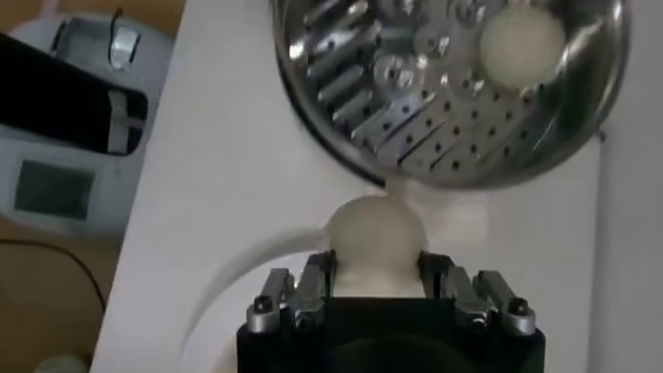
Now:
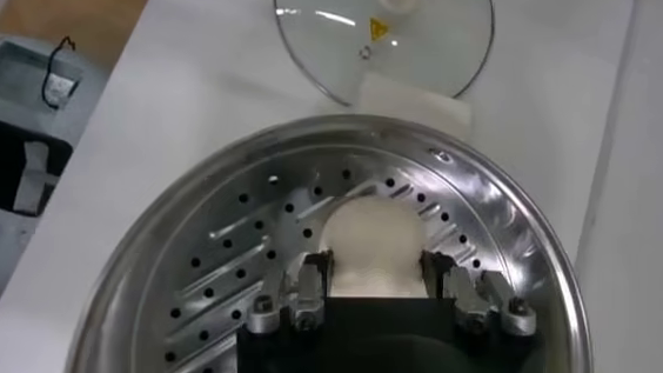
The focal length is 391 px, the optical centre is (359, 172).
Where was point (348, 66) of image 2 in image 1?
out of view
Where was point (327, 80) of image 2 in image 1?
out of view
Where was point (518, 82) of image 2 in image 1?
out of view
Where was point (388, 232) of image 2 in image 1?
moved
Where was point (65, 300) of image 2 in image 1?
[200, 116]
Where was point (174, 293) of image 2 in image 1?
[304, 16]
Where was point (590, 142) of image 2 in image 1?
out of view
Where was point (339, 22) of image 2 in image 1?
out of view
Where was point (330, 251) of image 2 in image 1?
on the gripper
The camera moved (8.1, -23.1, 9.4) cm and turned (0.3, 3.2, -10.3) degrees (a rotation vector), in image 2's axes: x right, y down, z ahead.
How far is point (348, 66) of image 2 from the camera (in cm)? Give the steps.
Match in image 1: out of view, so can't triangulate
Estimated depth ≈ 48.1 cm
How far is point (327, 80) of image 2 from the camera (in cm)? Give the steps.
Match in image 1: out of view, so can't triangulate
Estimated depth ≈ 47.4 cm
